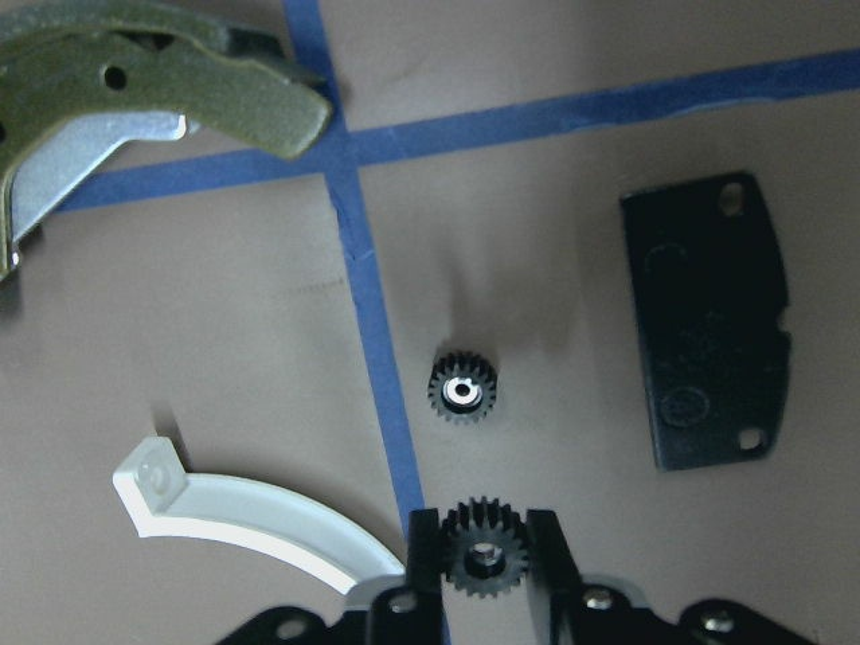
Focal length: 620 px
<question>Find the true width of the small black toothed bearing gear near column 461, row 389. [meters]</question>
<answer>0.021 m</answer>
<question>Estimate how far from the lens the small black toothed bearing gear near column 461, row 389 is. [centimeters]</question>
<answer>19.8 cm</answer>
